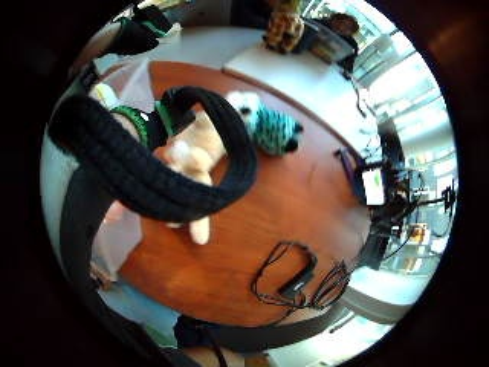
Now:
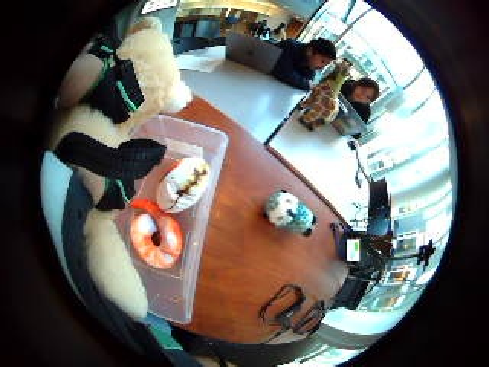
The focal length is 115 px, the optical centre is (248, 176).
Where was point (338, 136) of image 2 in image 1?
[324, 63]
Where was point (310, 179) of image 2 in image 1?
[294, 101]
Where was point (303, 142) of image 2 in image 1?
[274, 65]
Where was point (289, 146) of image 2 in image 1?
[254, 70]
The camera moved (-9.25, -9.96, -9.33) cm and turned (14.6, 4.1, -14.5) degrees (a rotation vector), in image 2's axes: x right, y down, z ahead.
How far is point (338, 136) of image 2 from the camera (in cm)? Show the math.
In image 1: (324, 63)
Lens distortion: too large to triangulate
Estimated depth ~ 55.8 cm
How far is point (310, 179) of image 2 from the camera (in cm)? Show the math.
In image 1: (294, 101)
Lens distortion: too large to triangulate
Estimated depth ~ 38.5 cm
